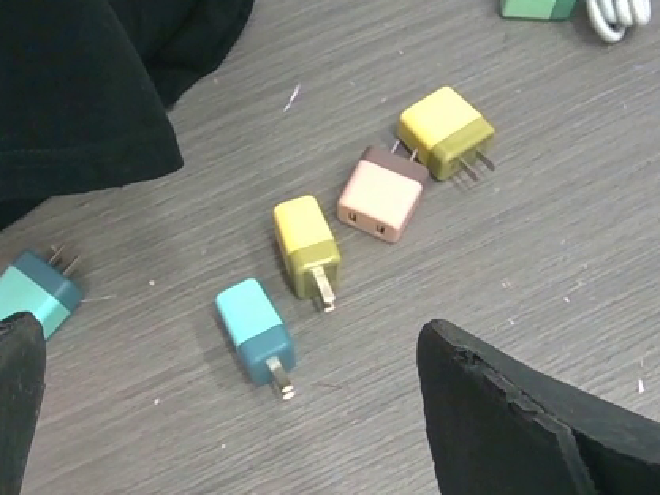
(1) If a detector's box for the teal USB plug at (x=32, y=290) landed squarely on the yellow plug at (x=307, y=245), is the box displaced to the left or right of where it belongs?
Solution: Right
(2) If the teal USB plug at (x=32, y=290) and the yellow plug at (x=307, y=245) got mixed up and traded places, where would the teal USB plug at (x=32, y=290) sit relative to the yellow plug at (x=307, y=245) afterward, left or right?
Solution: Right
